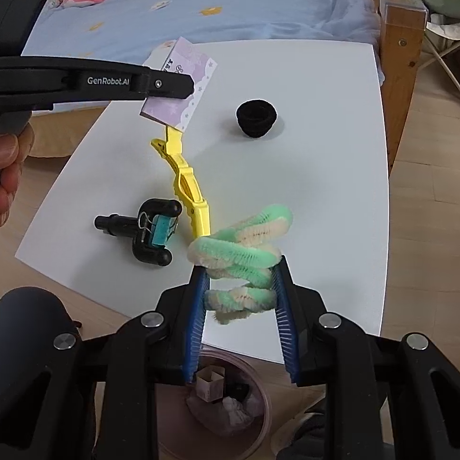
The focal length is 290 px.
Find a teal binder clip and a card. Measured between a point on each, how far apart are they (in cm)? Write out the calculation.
Teal binder clip: at (161, 232), depth ~ 21.4 cm
Card: at (176, 112), depth ~ 20.0 cm
Offset in the image plane ~ 8.8 cm
Depth offset = 21.4 - 20.0 = 1.4 cm
Distance = sqrt(offset in the image plane**2 + depth offset**2) = sqrt(8.8**2 + 1.4**2) = 8.9 cm
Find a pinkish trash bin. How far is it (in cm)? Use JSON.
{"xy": [215, 413], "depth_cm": 47.8}
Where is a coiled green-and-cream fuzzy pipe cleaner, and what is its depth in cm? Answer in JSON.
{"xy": [243, 247], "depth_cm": 10.8}
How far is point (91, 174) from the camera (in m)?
0.29
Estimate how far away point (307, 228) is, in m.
0.21
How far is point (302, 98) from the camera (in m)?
0.29
